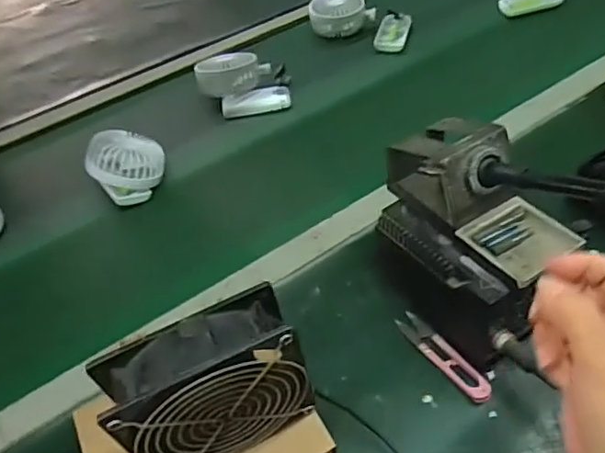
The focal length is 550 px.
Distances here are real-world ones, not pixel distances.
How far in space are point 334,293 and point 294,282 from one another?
1.62 inches

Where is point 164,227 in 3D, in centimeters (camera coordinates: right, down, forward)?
(-16.8, 0.1, 66.9)

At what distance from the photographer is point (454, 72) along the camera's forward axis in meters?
0.83

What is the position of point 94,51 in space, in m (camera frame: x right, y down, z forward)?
(-0.331, -0.278, 0.879)

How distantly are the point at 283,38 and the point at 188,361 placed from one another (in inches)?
26.35

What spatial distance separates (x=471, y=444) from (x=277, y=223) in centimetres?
36.4

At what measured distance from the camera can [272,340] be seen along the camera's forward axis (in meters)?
0.32

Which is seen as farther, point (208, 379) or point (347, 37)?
point (347, 37)

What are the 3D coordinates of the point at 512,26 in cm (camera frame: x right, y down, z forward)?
(33.0, -31.4, 86.0)

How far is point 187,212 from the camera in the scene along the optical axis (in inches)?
26.86

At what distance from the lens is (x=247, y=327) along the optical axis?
1.110 ft

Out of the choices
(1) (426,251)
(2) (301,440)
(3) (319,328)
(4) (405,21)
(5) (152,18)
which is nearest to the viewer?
(2) (301,440)

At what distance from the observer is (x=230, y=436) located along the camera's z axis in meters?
0.37

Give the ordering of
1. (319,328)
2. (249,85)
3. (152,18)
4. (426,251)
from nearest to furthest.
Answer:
(426,251) < (319,328) < (249,85) < (152,18)

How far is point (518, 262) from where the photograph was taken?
42.1cm

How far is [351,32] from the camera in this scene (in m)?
0.87

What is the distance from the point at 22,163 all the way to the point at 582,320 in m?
0.67

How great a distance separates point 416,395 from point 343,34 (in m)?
0.61

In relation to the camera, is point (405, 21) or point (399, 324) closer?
point (399, 324)

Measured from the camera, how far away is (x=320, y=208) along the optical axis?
73.3 cm

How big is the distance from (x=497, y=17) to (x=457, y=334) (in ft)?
1.95

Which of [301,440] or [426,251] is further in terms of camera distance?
[426,251]

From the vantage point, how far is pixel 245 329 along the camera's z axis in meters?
0.34
